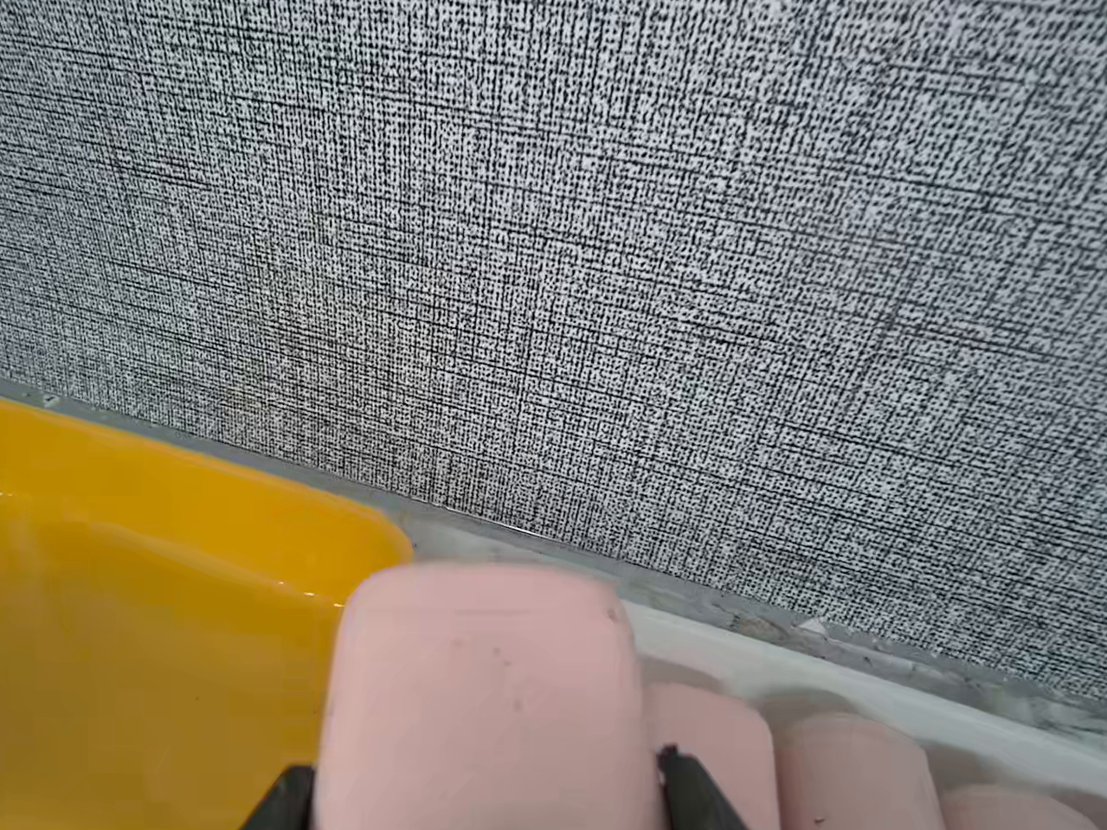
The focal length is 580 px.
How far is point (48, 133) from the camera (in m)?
0.416
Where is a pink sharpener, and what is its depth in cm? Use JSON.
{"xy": [474, 654], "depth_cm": 8.6}
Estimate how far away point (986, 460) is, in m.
0.334
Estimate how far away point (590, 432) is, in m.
0.405
